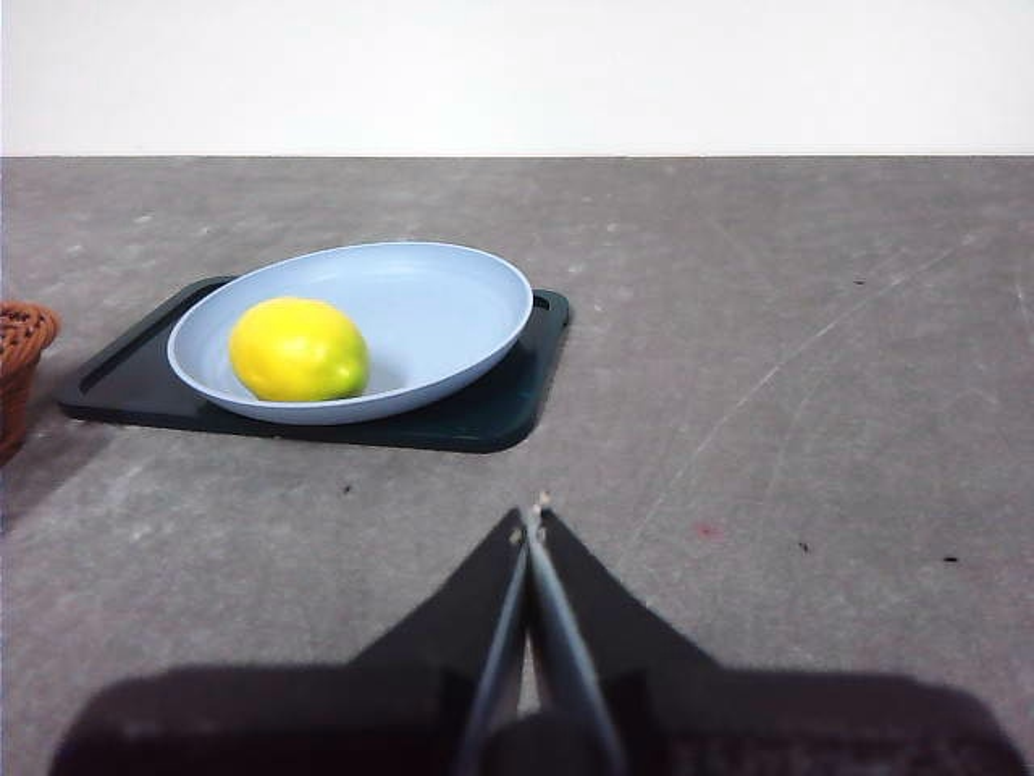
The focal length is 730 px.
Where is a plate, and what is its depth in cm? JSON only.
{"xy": [440, 311], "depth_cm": 45.3}
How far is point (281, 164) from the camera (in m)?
0.806
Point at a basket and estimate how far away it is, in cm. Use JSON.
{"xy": [29, 327], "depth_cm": 35.1}
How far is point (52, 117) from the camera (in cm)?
85.5
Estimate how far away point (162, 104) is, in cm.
82.4
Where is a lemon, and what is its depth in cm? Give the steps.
Location: (296, 348)
Endpoints: (230, 349), (367, 349)
Span in pixels = 367 − 230 = 137 px
True span ≈ 6.5 cm
Depth = focal length × true span / span in pixels = 730 × 6.5 / 137 = 34.6 cm
